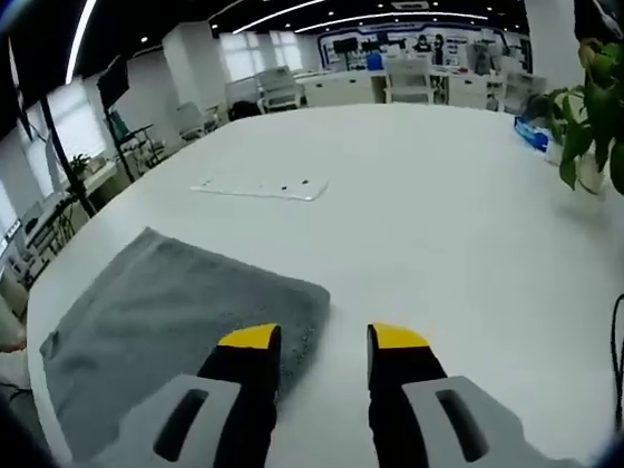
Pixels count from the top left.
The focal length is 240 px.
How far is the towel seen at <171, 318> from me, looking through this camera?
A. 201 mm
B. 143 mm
A
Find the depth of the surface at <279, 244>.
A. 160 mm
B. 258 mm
B
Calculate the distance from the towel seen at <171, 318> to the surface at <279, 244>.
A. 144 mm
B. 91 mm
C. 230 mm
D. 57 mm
A
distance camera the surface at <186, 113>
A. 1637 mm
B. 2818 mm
B
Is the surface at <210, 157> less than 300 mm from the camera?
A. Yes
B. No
B
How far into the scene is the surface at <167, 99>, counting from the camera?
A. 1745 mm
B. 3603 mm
B
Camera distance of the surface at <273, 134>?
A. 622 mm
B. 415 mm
A
